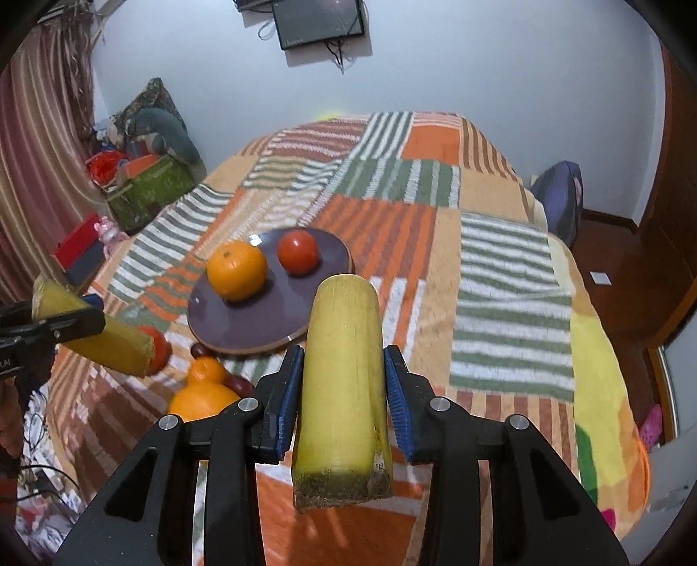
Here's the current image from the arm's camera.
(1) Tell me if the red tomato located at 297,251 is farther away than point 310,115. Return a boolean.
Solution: False
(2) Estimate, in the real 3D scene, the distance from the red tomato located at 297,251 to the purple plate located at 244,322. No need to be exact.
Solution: 93 millimetres.
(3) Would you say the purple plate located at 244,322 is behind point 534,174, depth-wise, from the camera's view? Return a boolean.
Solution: False
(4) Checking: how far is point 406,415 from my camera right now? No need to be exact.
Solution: 76 millimetres.
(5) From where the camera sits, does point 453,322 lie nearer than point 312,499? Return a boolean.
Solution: False
